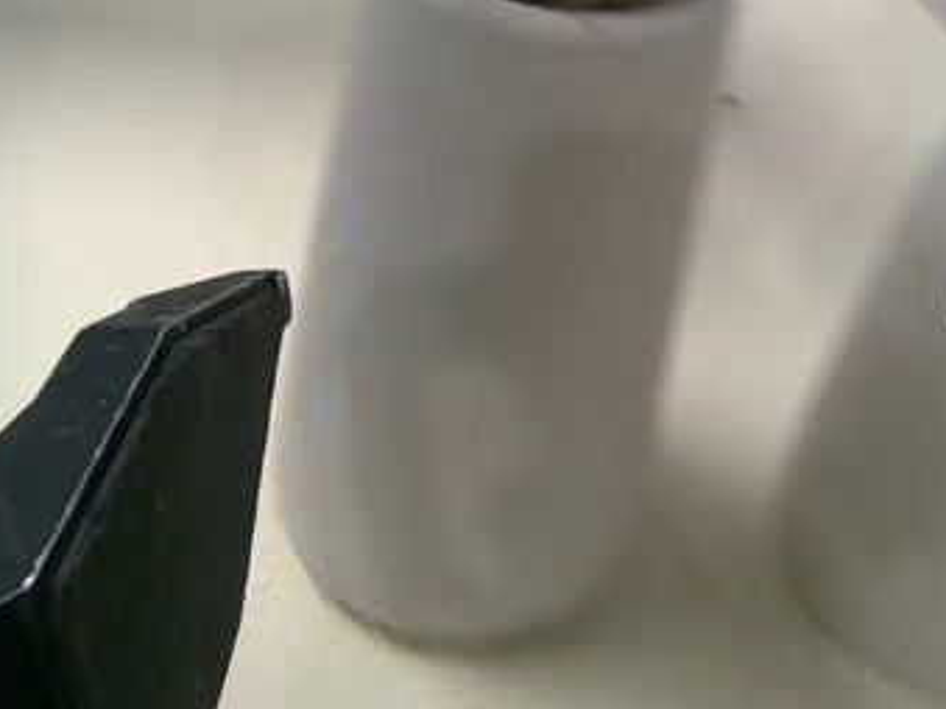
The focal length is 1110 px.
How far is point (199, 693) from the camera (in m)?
0.075
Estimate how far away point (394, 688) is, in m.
0.210
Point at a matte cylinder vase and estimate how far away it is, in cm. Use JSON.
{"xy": [486, 294], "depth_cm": 17.6}
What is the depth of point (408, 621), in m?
0.215
